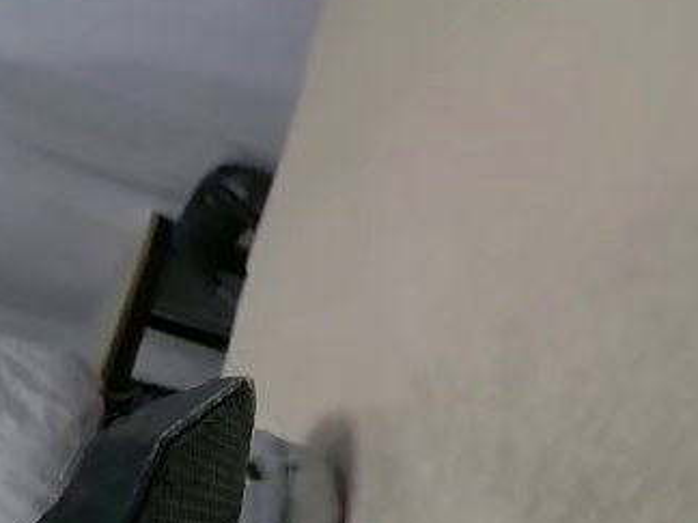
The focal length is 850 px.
range to the spot at pixel [306, 513] (cm) ... 33.0
3D distance between the spot at pixel [595, 341] and the spot at pixel [222, 521] (cm) ... 16.2
camera-to-spot at pixel [615, 489] distance (cm) ... 20.4
viewer distance to the spot at pixel [162, 407] (cm) ... 9.1
closer to camera (the spot at pixel [490, 448] vs the spot at pixel [382, 412]) ... spot at pixel [490, 448]
the spot at pixel [595, 341] distance to camera (cm) ... 23.1
the spot at pixel [306, 513] → the spot at pixel [615, 489] length (cm) ... 15.5
